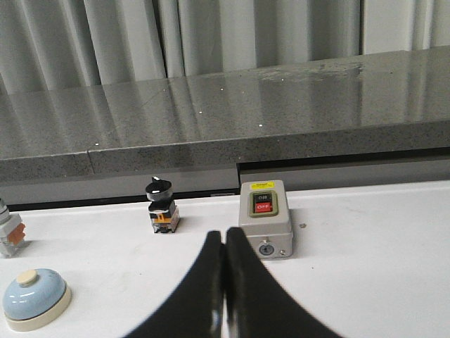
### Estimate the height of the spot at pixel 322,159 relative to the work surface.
0.046 m

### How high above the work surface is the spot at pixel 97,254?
0.000 m

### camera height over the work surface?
0.266 m

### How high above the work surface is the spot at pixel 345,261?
0.000 m

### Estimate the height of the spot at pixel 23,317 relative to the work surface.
0.017 m

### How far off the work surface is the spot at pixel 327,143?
0.076 m

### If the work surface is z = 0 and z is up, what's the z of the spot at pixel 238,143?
0.087 m

